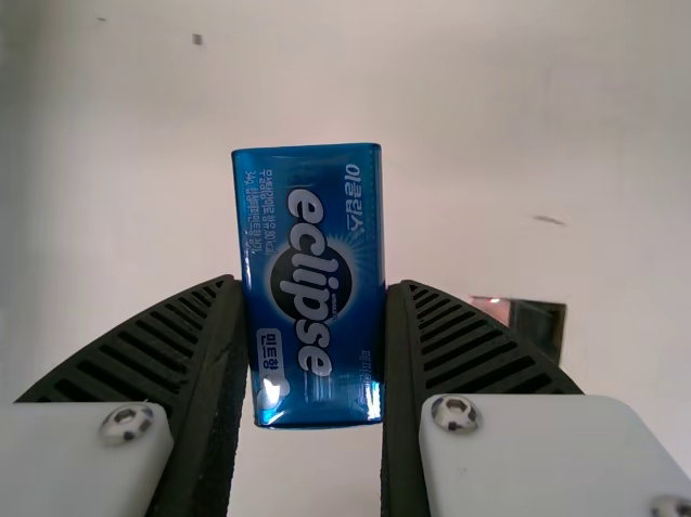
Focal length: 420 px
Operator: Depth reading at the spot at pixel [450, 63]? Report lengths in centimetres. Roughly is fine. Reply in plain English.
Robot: 27 cm.
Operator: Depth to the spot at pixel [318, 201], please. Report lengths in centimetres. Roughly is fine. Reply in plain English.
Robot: The camera is 11 cm from the spot at pixel [318, 201].
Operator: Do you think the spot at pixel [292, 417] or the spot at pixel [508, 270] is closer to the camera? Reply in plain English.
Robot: The spot at pixel [292, 417] is closer to the camera.
